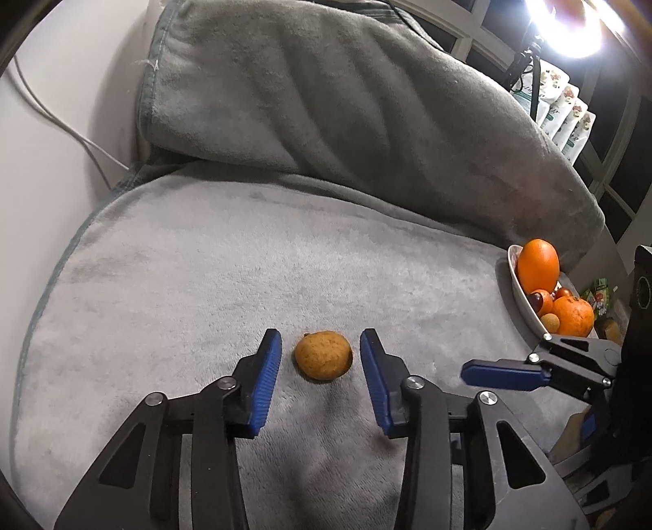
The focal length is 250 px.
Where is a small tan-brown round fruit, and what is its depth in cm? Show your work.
Pixel: (323, 355)
Endpoints: (295, 361), (352, 351)
Span in pixels = √((352 - 295)² + (361 - 351)²) = 58 px
Physical span ≈ 3.0 cm
Distance = focal length × physical span / span in pixels = 250 × 3.0 / 58 = 12.9 cm
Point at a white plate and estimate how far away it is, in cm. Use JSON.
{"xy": [526, 304], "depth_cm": 19.3}
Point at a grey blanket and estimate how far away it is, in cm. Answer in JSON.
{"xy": [183, 277], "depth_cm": 14.2}
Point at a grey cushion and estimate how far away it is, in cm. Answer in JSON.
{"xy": [326, 102], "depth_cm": 18.5}
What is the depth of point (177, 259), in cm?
15.0
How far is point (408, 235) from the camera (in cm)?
24.9
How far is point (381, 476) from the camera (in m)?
0.096
